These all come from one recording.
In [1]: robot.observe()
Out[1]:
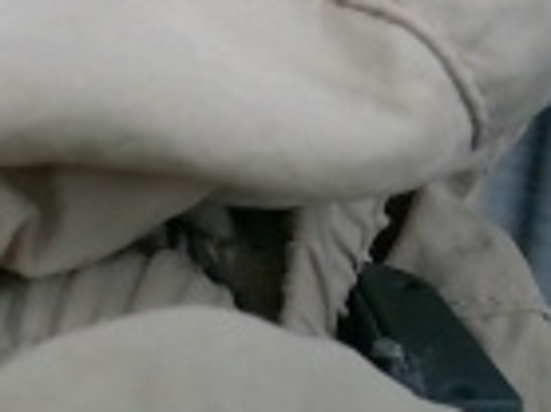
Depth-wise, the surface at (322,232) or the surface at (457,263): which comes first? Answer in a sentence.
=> Of the two, the surface at (322,232) and the surface at (457,263), the one nearest the camera is the surface at (322,232).
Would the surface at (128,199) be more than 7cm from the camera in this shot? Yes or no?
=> Yes
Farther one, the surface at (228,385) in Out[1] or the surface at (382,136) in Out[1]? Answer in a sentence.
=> Of the surface at (228,385) in Out[1] and the surface at (382,136) in Out[1], the one farther from the camera is the surface at (382,136) in Out[1].
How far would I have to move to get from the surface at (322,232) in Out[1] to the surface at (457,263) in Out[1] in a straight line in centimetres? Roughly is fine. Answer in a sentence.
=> The surface at (322,232) in Out[1] and the surface at (457,263) in Out[1] are 3cm apart.
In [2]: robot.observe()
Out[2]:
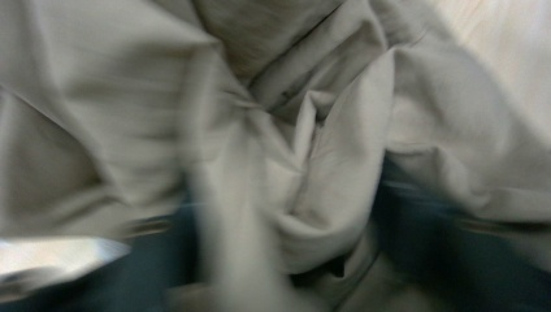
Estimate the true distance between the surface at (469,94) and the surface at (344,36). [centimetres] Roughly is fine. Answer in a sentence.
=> distance from the surface at (469,94) to the surface at (344,36) is roughly 7cm
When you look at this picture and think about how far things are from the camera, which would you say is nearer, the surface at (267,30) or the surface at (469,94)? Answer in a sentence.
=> Depth-wise, of the surface at (267,30) and the surface at (469,94), the nearer is the surface at (267,30).
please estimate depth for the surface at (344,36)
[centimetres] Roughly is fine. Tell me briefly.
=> From the lens, the surface at (344,36) is about 10cm away.
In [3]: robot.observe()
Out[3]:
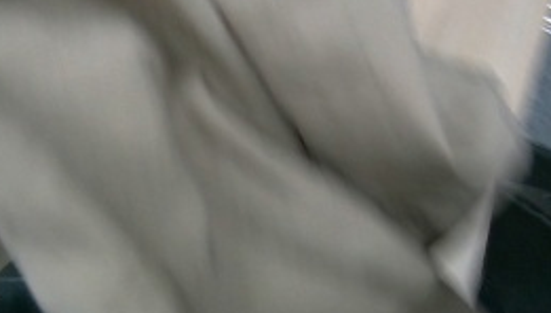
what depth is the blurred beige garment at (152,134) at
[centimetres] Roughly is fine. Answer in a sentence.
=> The distance from the camera to the blurred beige garment at (152,134) comes out to 9cm.
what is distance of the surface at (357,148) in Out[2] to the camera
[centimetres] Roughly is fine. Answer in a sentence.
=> The distance between the lens and the surface at (357,148) in Out[2] is 8cm.
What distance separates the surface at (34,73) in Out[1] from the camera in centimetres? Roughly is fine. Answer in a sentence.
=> Relative to the camera, the surface at (34,73) in Out[1] sits at a depth of 8cm.
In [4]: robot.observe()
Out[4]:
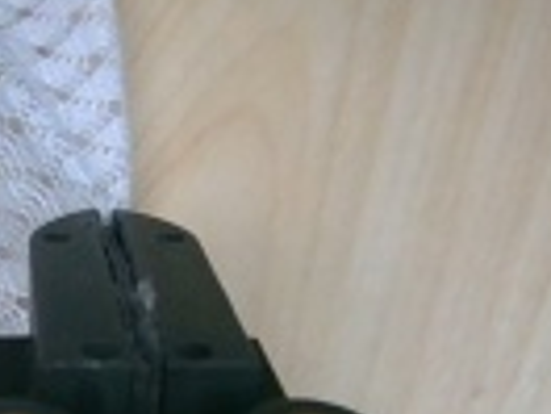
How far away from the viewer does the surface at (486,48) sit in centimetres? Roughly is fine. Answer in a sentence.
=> The surface at (486,48) has a depth from the camera of 15cm.
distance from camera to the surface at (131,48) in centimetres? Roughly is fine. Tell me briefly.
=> The surface at (131,48) sits 13cm from the camera.
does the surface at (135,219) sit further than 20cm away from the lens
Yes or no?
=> No
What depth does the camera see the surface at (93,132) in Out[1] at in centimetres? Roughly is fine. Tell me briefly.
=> The surface at (93,132) in Out[1] sits 8cm from the camera.
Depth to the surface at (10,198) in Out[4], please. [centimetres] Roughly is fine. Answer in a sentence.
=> The z-distance from the camera to the surface at (10,198) in Out[4] is 11cm.
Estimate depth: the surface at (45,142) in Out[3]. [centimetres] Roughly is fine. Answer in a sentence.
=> The image puts the surface at (45,142) in Out[3] at a depth of 8cm.
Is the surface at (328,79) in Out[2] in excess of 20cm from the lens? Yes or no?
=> No
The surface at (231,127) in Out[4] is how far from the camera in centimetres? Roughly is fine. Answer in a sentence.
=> The surface at (231,127) in Out[4] appears at a camera distance of 14cm.
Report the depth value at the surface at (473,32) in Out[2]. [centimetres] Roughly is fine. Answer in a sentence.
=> Measured from the camera, the surface at (473,32) in Out[2] is 18cm away.
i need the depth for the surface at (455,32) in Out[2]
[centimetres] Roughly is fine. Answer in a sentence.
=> From where the picture was taken, the surface at (455,32) in Out[2] is about 18cm away.
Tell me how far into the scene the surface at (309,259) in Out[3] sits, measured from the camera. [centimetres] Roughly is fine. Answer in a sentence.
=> Along the camera's viewing axis, the surface at (309,259) in Out[3] is 8cm out.
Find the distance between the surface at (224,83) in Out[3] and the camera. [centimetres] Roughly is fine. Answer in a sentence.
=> Relative to the camera, the surface at (224,83) in Out[3] sits at a depth of 9cm.
